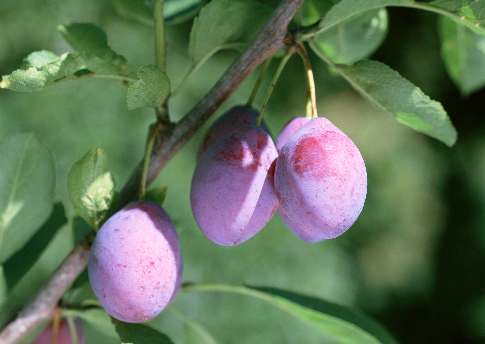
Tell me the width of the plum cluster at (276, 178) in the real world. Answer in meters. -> About 0.066 meters across.
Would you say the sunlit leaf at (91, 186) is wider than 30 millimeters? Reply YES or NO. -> NO
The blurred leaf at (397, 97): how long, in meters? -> Around 0.073 meters long.
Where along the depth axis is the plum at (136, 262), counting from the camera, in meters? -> 0.203 meters from the camera.
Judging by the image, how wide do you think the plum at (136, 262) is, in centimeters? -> Somewhere near 3.5 centimeters.
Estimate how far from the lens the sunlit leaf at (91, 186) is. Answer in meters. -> Somewhere near 0.219 meters.
